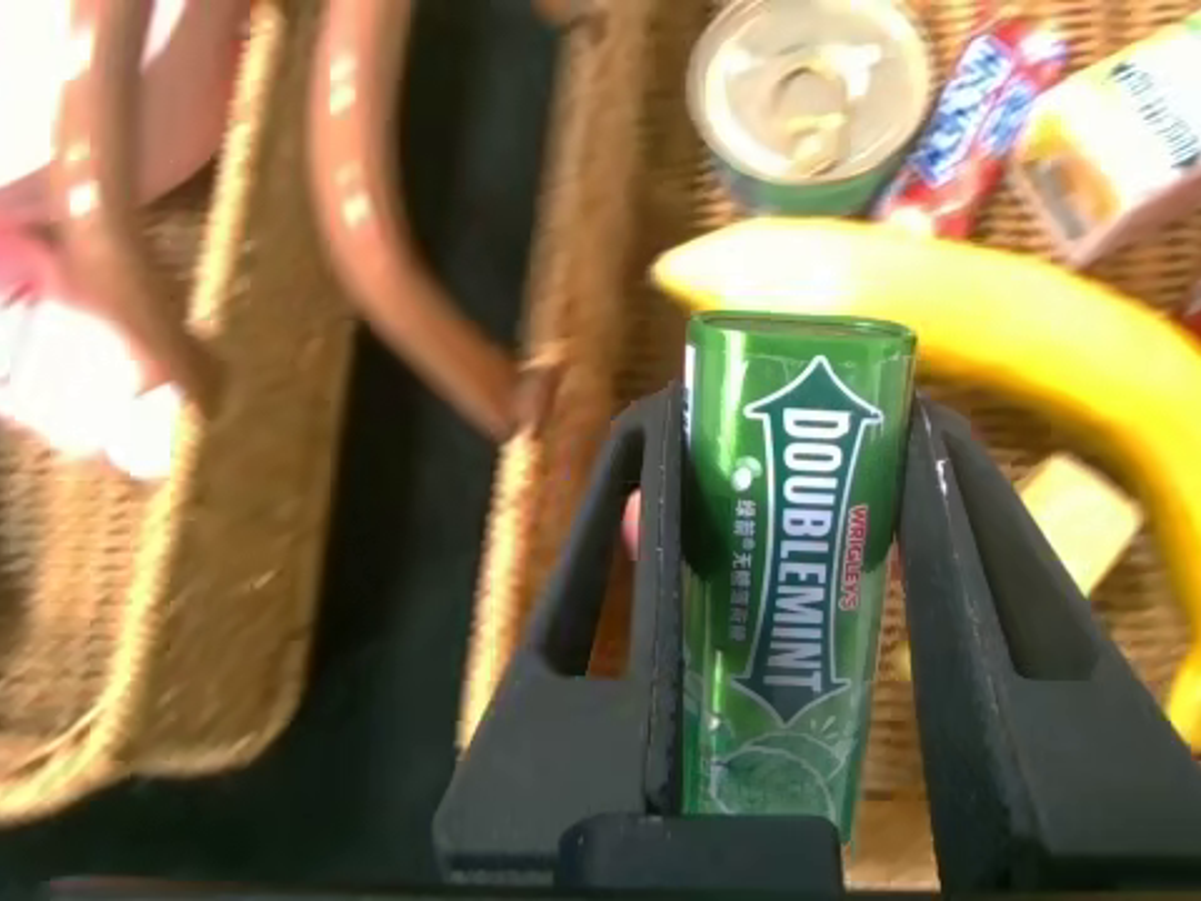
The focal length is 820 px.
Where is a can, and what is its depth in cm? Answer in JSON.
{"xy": [804, 91], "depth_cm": 22.7}
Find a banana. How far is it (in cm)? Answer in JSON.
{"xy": [1107, 376], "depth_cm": 19.6}
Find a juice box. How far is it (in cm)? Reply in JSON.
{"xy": [1182, 101], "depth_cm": 21.1}
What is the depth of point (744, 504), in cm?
10.5
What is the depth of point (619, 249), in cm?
23.7
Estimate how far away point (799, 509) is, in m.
0.105
